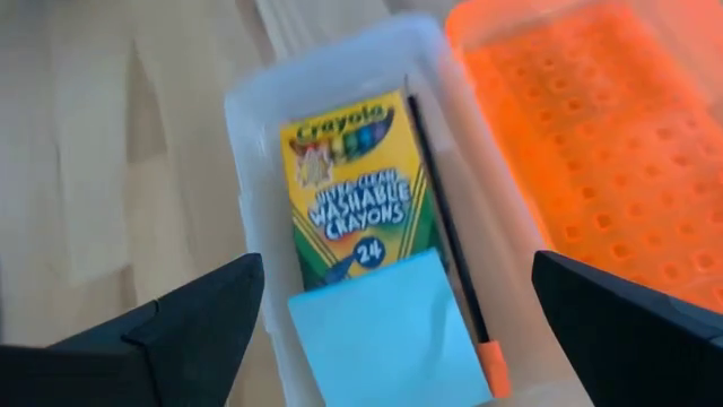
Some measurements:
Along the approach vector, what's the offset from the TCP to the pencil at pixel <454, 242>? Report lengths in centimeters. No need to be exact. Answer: 8 centimeters
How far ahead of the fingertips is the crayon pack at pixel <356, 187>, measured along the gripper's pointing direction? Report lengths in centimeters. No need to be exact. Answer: 8 centimeters
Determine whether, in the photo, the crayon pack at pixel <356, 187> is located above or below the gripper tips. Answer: Above
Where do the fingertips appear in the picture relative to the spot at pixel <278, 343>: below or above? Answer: Above
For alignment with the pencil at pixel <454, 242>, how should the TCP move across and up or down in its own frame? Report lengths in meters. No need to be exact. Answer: Right: 0.03 meters / down: 0.03 meters
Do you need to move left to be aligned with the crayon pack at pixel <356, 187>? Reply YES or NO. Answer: YES
